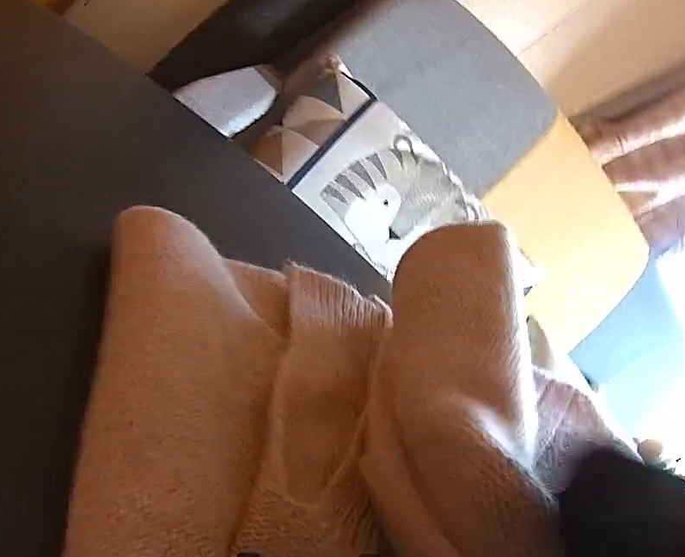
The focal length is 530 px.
### Is the spot at pixel (97, 85) less than 100 mm away from where the picture was taken?
No

### Compare the spot at pixel (70, 372) with the grey sofa near (455, 77): which one is closer to the camera?
It's the spot at pixel (70, 372).

### Which has more distance from the camera: the spot at pixel (302, 449) or the spot at pixel (634, 376)?
The spot at pixel (634, 376) is further.

### I need to know which is nearer the camera, the spot at pixel (463, 19) or the spot at pixel (272, 225).
The spot at pixel (272, 225) sits closer.

### Please compute the straight-line distance between the spot at pixel (97, 85) and the grey sofa near (455, 77).
Around 724 mm.

